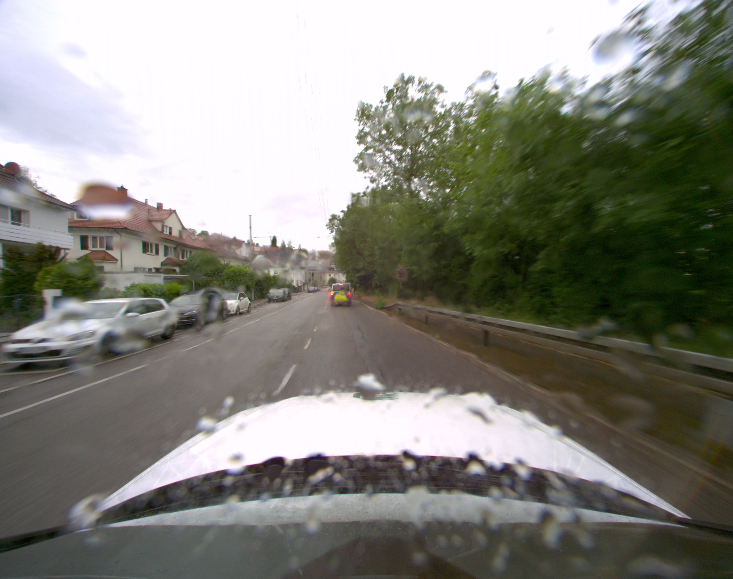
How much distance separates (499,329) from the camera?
5.51 m

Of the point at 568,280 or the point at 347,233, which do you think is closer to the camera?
the point at 568,280

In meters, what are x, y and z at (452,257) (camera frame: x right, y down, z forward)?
(4.32, -1.61, 14.69)

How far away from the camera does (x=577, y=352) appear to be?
12.2 ft

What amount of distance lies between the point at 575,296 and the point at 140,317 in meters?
12.1

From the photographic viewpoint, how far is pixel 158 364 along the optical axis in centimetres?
589

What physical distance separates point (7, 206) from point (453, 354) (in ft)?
85.9

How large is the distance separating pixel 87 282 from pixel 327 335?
10260 mm

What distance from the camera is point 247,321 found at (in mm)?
13762

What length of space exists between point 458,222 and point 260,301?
26.2m

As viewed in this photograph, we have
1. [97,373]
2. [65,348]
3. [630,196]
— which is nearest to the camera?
[630,196]

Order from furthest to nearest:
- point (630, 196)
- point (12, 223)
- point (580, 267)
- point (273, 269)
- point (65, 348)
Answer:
point (273, 269), point (12, 223), point (580, 267), point (65, 348), point (630, 196)

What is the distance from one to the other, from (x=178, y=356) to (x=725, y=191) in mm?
11150

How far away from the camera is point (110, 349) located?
686cm

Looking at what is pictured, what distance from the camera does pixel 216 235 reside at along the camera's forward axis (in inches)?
2128

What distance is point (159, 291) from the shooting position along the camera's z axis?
51.2 feet

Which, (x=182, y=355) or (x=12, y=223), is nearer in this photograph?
(x=182, y=355)

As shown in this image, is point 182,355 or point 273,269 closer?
point 182,355

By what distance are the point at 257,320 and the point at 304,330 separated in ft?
16.6

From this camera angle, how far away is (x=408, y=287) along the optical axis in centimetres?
2183

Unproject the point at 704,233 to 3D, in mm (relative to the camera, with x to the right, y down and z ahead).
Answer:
(5762, -935, 4748)

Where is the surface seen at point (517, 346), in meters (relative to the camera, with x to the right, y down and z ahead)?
(3.32, 1.31, 6.24)

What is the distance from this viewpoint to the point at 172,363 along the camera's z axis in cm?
599
